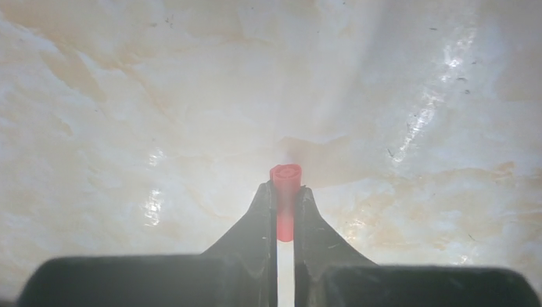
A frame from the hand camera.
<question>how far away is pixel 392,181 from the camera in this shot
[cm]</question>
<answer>From where the picture was taken, pixel 392,181 is about 15.3 cm away.</answer>
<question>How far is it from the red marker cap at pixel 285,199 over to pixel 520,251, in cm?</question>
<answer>The direct distance between the red marker cap at pixel 285,199 and pixel 520,251 works out to 12.8 cm.</answer>
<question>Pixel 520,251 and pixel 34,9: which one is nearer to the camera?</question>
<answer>Looking at pixel 520,251 and pixel 34,9, the camera sits closer to pixel 34,9.</answer>
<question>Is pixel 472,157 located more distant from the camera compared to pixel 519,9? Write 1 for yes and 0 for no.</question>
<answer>1</answer>
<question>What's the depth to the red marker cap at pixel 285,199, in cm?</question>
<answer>The red marker cap at pixel 285,199 lies at roughly 13.7 cm from the camera.</answer>
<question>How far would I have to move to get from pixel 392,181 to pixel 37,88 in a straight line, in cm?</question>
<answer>The distance separating pixel 392,181 and pixel 37,88 is roughly 16.4 cm.</answer>
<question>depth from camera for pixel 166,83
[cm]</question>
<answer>The depth at pixel 166,83 is 14.2 cm.</answer>
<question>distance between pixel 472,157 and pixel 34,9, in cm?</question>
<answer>As the crow flies, pixel 472,157 to pixel 34,9 is 18.6 cm.</answer>
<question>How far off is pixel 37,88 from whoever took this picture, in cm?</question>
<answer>The camera sees pixel 37,88 at a depth of 15.3 cm.</answer>
